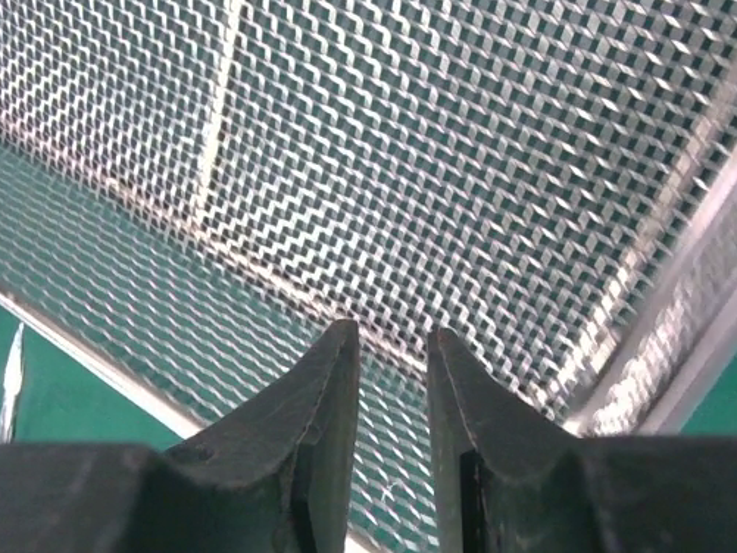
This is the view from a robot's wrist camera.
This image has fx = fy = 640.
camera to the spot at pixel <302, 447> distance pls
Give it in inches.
3.1 in

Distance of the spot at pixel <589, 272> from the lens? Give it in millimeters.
188 mm

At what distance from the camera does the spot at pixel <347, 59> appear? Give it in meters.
0.204 m

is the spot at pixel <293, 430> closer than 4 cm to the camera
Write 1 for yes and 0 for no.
0

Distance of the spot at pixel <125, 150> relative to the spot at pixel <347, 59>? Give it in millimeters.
115 mm

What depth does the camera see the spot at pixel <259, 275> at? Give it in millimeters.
253 mm

